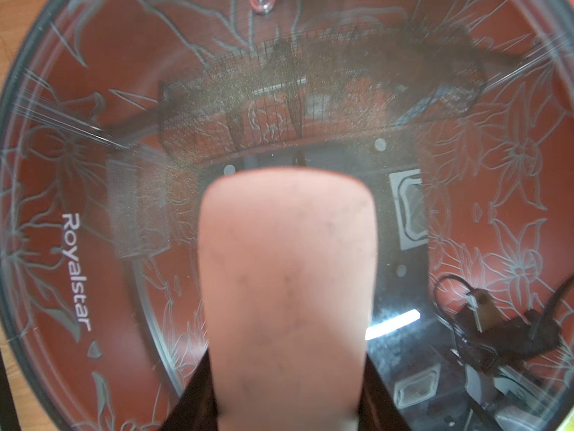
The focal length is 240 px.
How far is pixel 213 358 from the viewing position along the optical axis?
0.068 metres

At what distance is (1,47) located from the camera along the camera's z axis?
20.3 cm

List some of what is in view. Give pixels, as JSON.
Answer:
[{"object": "white handle", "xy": [288, 279]}]

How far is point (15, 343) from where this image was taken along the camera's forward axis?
12.8 cm

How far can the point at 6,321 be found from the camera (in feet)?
0.418

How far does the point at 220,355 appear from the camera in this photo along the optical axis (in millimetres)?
65

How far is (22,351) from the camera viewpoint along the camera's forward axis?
5.08 inches

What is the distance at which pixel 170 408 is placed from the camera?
0.162 m

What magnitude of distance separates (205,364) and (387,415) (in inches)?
2.19

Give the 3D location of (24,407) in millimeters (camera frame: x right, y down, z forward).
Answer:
(-255, 174, 239)

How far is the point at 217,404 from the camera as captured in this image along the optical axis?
0.071 metres

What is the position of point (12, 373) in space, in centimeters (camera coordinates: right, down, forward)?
(-26.4, 14.2, 23.5)
